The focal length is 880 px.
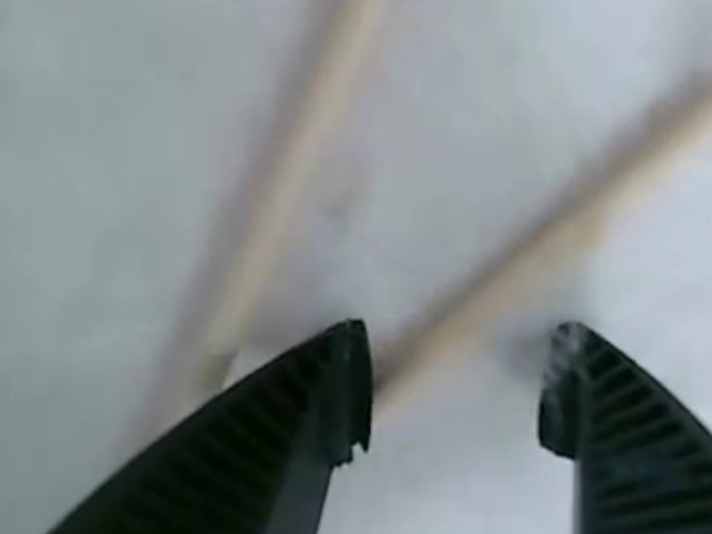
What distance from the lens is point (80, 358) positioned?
0.175m

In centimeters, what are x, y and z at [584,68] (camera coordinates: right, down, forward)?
(4.0, -3.5, 15.1)

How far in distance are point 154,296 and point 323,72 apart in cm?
5.4

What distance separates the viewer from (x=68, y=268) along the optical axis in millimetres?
169

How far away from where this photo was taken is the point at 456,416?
0.178 metres

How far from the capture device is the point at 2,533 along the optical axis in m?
0.190

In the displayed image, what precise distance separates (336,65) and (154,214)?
44 mm

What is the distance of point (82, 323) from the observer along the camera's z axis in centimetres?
17.3

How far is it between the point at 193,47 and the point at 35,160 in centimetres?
3.6

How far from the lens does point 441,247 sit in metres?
0.164

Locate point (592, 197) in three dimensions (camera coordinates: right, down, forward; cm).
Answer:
(4.3, -1.3, 15.9)

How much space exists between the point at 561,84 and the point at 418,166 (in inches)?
1.15

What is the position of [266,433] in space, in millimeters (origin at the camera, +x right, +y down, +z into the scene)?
(-11, 21, 112)

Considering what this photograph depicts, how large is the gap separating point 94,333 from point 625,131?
0.107 metres

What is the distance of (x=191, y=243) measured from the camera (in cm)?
16.5

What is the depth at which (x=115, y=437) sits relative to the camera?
18.2 centimetres

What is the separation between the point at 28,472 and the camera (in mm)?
185
